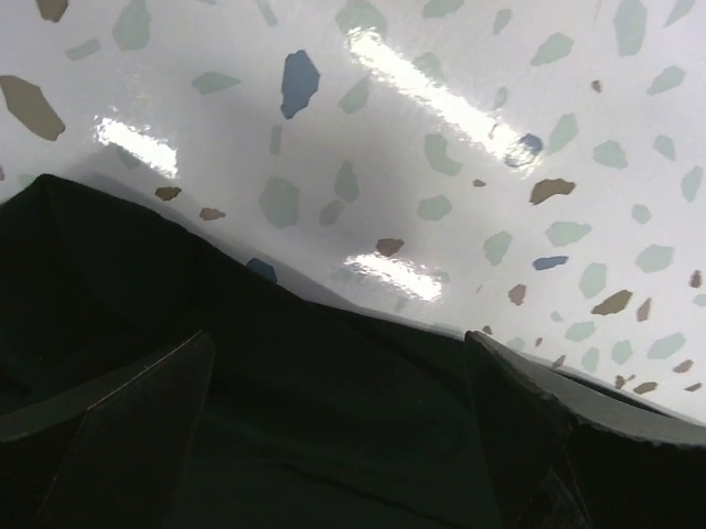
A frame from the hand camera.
In camera coordinates, point (60, 505) has a depth of 0.07 meters.
The direct distance between point (370, 474) and point (382, 420) works out to 0.04 meters.
The straight-line distance between point (416, 63) and point (79, 58) is 0.11 meters.
The distance between the lens and point (79, 58) is 0.13 meters.
Of point (104, 128) and point (382, 420), the camera is farther from point (382, 420).
Relative to the camera, point (416, 63) sits at a depth of 0.15 meters.
The camera sees point (370, 474) at a depth of 0.22 meters.
Going straight from point (60, 505) to point (104, 128) covers 0.12 meters.
